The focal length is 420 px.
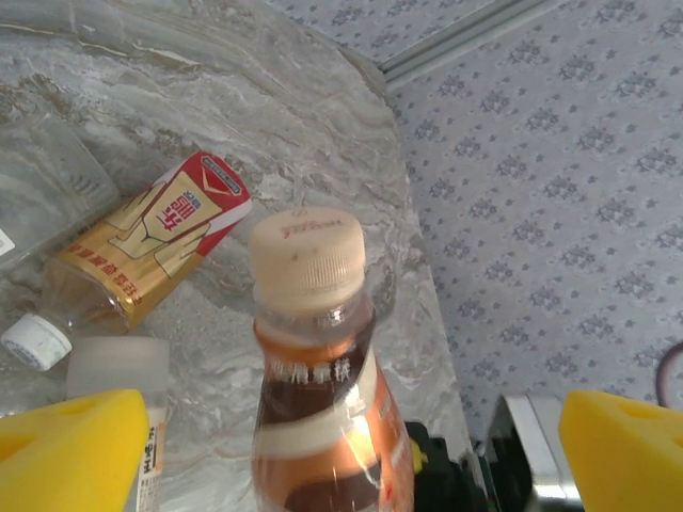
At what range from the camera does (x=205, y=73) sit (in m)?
0.416

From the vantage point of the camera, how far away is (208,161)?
32.2 centimetres

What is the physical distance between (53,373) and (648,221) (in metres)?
0.735

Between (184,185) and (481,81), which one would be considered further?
(481,81)

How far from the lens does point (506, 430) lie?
0.167 metres

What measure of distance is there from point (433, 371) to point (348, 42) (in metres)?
0.556

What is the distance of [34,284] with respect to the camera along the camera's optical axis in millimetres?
264

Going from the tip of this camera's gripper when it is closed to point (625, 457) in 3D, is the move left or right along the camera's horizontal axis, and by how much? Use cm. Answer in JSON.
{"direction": "right", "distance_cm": 4.7}

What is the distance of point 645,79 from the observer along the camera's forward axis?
597 mm

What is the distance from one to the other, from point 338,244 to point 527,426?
0.349 ft

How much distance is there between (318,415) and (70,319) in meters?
0.185

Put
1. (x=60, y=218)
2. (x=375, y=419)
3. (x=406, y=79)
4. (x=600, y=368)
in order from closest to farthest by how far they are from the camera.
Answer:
(x=375, y=419)
(x=60, y=218)
(x=600, y=368)
(x=406, y=79)

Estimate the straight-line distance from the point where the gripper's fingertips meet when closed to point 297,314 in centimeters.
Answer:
3.1

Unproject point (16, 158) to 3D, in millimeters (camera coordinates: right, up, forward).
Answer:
(-216, 64, 270)

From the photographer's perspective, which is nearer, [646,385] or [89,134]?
[89,134]

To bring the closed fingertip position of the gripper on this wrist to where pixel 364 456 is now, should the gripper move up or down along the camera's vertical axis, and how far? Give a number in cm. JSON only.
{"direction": "down", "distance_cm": 2.6}

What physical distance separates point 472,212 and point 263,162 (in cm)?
44.0

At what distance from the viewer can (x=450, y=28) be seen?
70.9 cm

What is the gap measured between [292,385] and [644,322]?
2.275 ft

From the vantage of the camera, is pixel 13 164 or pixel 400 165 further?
pixel 400 165

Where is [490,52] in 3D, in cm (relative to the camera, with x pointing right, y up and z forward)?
(24.6, 35.0, 71.3)

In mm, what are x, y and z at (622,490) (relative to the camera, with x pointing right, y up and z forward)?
(49, -41, 73)

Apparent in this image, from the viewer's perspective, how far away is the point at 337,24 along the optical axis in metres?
0.630

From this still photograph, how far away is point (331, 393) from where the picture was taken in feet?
0.396

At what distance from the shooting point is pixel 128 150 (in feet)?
1.095

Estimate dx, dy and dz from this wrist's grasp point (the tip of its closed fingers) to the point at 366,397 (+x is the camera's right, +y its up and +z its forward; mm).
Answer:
(5, -8, 35)

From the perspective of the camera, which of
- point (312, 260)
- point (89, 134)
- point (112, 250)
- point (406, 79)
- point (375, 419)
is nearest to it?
point (312, 260)
